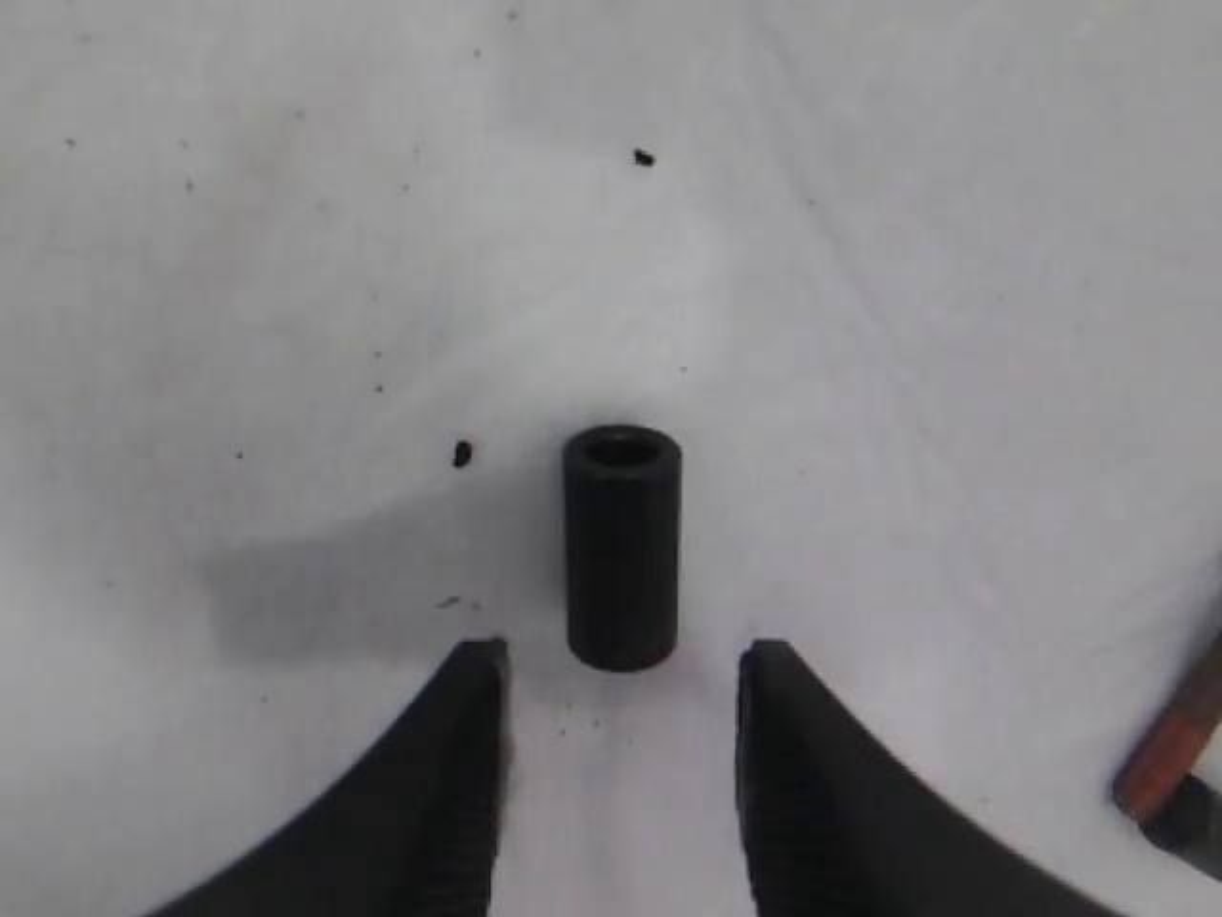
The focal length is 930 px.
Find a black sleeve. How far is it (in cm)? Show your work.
Location: (625, 545)
Endpoints: (621, 425), (621, 671)
Size in the image = 671 - 425 = 246 px
True size ~ 4.1 cm
Distance = focal length * true size / size in the image = 930 * 4.1 / 246 = 15.5 cm
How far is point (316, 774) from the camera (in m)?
0.162
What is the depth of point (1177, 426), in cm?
18.6
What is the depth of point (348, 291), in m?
0.129
